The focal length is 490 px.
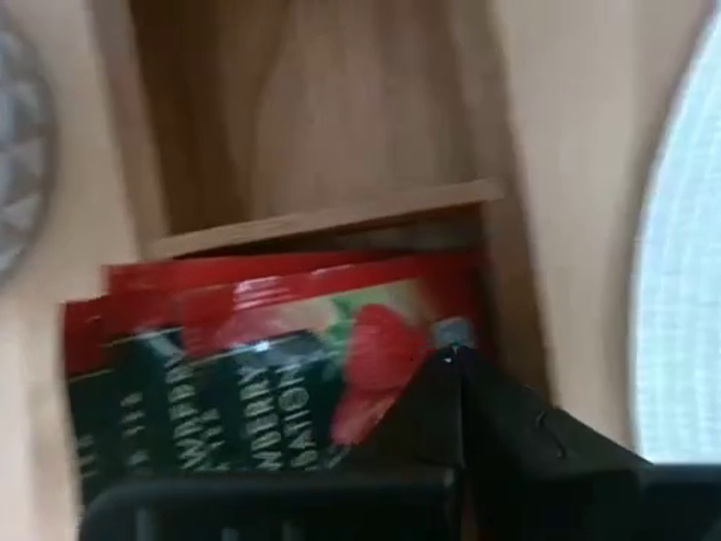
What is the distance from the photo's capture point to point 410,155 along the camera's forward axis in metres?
0.136

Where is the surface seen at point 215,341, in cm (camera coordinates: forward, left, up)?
(9.1, 2.6, -1.3)

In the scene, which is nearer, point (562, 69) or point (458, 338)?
point (458, 338)

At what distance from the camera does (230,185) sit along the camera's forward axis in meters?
0.146

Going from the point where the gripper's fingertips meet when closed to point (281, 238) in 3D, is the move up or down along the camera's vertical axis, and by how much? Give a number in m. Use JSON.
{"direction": "up", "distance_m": 0.027}

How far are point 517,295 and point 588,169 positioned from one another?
0.049 meters

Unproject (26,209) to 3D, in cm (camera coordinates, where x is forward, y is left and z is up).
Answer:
(15.3, 9.9, 1.8)

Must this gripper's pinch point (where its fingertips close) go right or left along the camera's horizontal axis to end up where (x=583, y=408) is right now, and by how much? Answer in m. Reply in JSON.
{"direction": "right", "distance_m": 0.042}

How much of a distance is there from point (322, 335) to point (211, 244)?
3.2cm

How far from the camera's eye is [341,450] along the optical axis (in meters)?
0.093

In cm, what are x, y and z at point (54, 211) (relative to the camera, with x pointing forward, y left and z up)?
(16.1, 9.5, 1.9)

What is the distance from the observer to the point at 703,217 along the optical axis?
12.0 cm

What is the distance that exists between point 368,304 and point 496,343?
0.030m

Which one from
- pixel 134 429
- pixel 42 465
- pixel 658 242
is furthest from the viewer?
pixel 42 465

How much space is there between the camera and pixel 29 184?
151mm

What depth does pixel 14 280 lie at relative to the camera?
0.543ft

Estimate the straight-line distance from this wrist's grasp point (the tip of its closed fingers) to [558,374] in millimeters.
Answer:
43

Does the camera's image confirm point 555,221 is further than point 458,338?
Yes

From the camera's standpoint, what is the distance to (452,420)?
2.74 inches

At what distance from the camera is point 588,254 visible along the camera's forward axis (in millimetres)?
127

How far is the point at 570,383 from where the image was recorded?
130mm

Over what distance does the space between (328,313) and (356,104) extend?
7.0 cm

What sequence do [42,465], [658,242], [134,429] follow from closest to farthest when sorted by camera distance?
[134,429]
[658,242]
[42,465]

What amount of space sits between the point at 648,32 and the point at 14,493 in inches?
9.42

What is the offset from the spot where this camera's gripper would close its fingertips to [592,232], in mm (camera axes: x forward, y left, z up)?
(19, -43, 31)

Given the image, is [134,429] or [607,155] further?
[607,155]

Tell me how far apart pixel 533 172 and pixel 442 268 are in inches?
1.88
